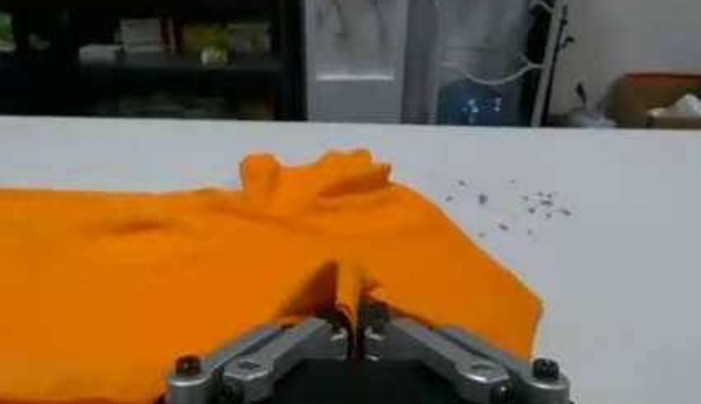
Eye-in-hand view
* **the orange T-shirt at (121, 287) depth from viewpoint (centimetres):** 38.5
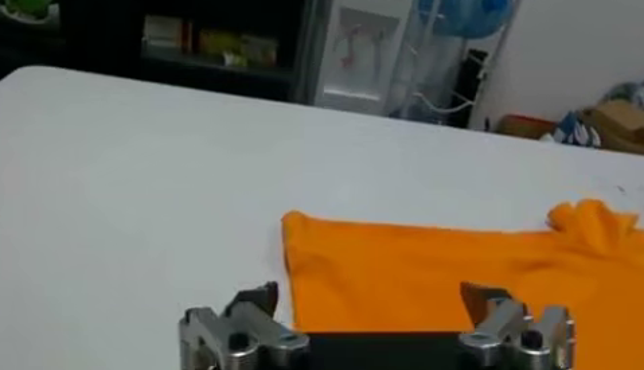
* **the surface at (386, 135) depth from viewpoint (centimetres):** 63.5
